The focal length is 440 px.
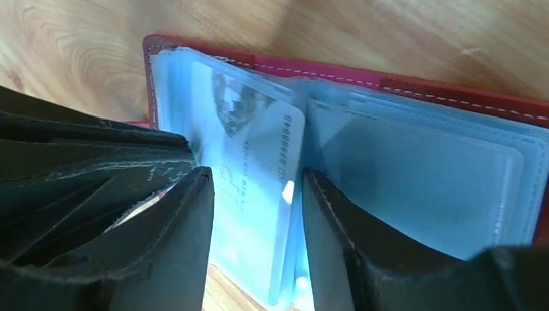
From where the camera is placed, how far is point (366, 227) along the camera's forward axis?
0.092 meters

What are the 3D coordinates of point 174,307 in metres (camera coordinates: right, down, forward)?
(-0.019, 0.029, 0.085)

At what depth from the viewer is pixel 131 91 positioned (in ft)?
0.646

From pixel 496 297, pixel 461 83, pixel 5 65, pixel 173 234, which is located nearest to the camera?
pixel 496 297

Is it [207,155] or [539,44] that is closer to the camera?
[539,44]

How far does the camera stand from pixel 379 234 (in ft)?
0.288

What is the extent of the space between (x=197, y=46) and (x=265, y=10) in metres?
0.036

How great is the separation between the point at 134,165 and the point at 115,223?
3.3 centimetres

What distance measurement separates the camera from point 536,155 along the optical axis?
0.106m

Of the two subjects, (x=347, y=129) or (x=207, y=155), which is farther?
(x=207, y=155)

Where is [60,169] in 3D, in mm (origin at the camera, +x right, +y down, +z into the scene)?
(-62, 4, 123)

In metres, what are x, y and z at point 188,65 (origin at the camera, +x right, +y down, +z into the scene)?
(-0.033, -0.035, 0.164)

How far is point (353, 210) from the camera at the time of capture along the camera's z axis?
0.102 metres

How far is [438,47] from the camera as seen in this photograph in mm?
114

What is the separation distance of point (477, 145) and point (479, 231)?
0.024 m

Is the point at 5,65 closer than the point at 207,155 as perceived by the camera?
No

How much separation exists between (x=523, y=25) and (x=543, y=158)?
3.2cm

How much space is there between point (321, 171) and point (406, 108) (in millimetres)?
35

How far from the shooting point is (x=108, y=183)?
0.478 feet

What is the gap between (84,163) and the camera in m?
0.130

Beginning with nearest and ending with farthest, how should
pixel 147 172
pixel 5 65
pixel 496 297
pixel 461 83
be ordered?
pixel 496 297
pixel 461 83
pixel 147 172
pixel 5 65

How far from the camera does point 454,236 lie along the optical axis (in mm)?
124

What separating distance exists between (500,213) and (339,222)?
0.159ft
